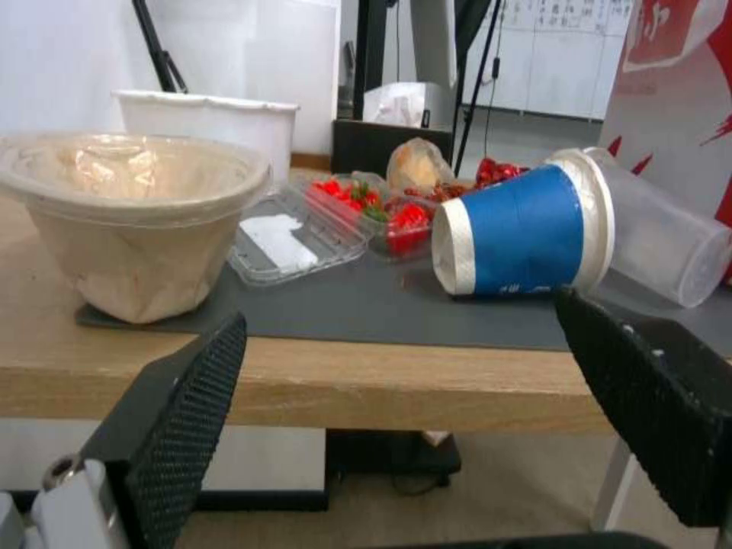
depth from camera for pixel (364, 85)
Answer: The camera is 93.8 cm from pixel (364, 85).
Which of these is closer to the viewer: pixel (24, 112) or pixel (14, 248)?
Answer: Closer: pixel (14, 248)
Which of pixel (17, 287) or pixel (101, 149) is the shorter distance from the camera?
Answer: Pixel (17, 287), I think.
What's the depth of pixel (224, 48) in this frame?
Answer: The depth is 69.2 cm.
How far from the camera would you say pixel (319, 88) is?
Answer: I'd say 69.5 cm.
